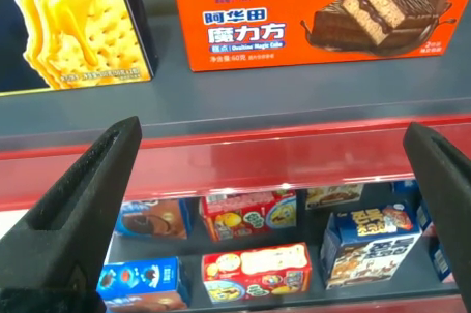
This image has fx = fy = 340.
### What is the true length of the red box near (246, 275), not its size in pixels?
139 mm.

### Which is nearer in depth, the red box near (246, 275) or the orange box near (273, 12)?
The orange box.

